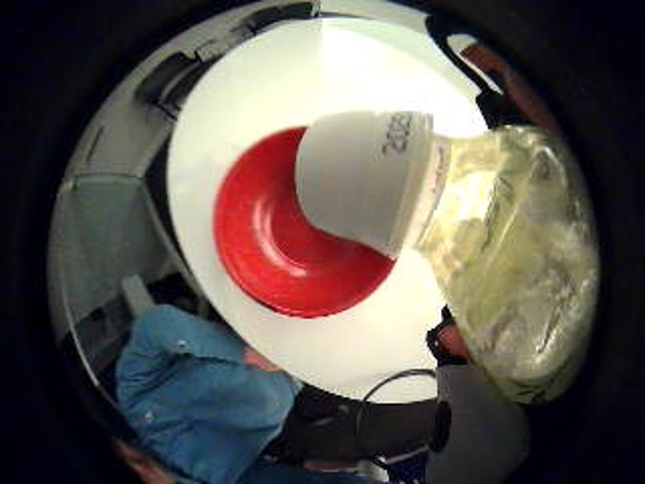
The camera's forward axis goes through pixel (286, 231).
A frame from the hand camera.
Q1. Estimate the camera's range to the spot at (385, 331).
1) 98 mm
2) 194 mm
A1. 2

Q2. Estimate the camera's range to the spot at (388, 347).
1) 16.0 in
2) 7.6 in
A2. 2

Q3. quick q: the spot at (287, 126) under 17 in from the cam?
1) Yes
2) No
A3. 1

